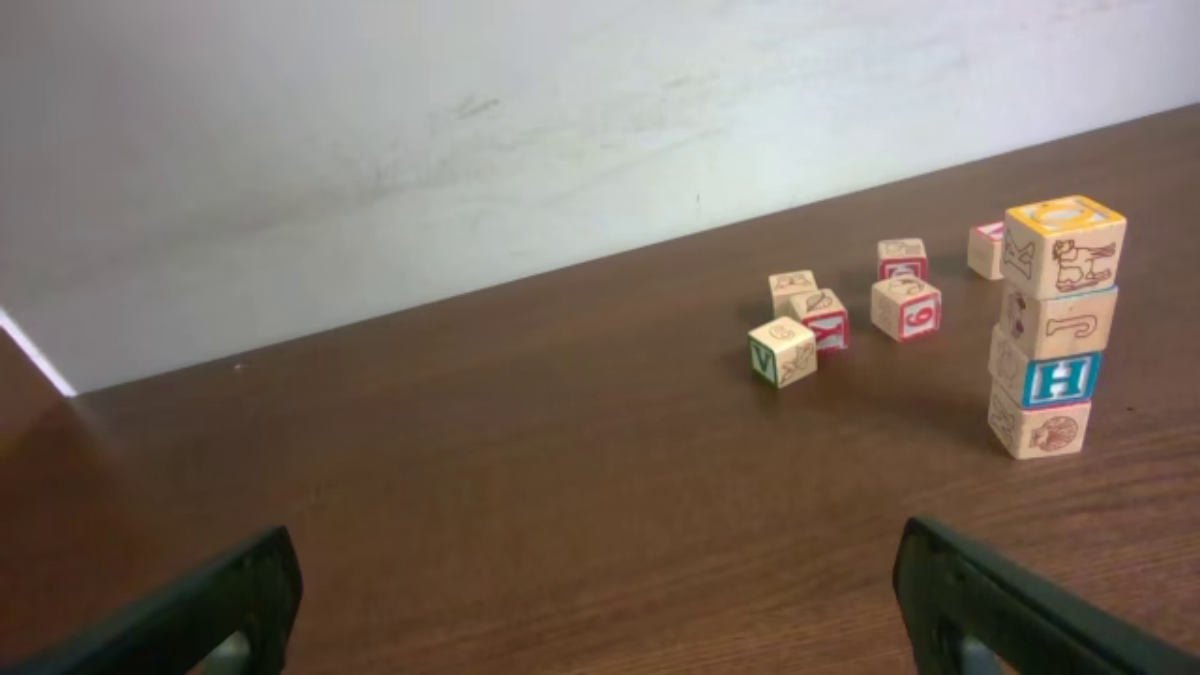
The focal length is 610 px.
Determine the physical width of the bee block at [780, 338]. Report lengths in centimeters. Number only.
4.2
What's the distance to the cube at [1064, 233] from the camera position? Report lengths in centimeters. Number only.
23.6
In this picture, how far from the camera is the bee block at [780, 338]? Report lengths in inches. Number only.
14.9
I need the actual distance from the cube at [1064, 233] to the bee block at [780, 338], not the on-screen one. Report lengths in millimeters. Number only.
165
